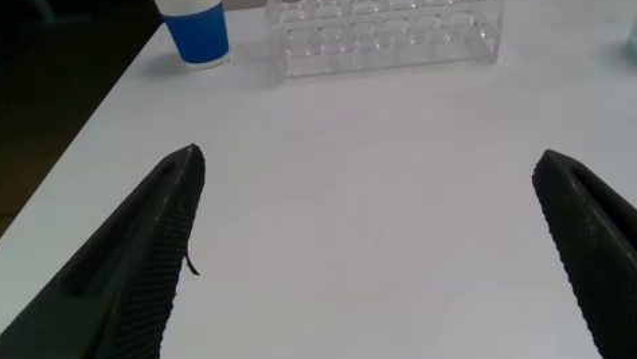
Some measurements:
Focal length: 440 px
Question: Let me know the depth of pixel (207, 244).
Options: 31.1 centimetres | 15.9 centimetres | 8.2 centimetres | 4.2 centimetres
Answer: 31.1 centimetres

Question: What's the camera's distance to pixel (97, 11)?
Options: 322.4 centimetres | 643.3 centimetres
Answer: 322.4 centimetres

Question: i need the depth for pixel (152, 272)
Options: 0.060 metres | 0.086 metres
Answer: 0.086 metres

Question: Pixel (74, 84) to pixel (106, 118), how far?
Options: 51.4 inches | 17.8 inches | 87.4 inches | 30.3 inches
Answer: 87.4 inches

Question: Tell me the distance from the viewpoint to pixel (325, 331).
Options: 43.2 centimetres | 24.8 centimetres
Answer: 24.8 centimetres

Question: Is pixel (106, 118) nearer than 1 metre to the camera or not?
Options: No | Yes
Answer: Yes

